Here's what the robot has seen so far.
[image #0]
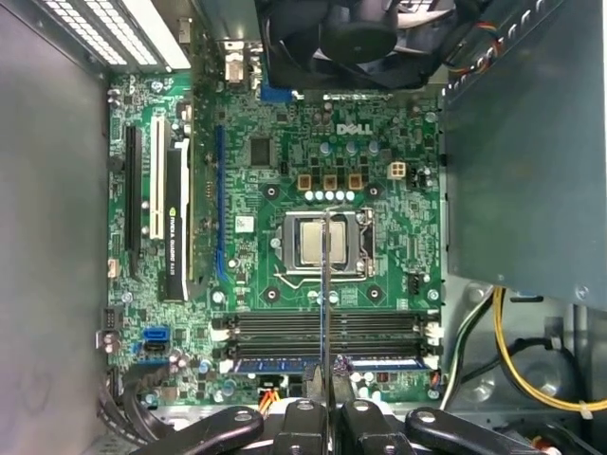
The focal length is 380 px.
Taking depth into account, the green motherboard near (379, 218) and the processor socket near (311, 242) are 2.1 inches apart.
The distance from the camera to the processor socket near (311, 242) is 10.7 inches.
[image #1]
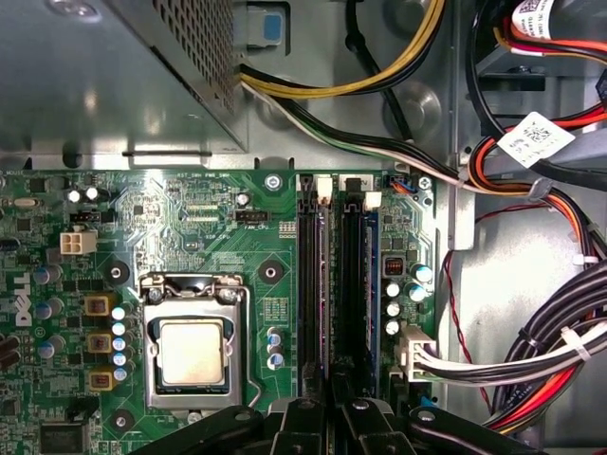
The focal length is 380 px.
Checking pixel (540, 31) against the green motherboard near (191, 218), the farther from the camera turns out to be the green motherboard near (191, 218).
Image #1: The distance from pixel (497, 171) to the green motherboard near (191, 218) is 5.4 inches.
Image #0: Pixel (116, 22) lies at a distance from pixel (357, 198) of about 7.3 inches.
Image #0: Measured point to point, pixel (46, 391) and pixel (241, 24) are 9.5 inches apart.
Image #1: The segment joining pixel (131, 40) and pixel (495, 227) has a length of 7.5 inches.
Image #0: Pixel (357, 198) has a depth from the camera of 10.9 inches.
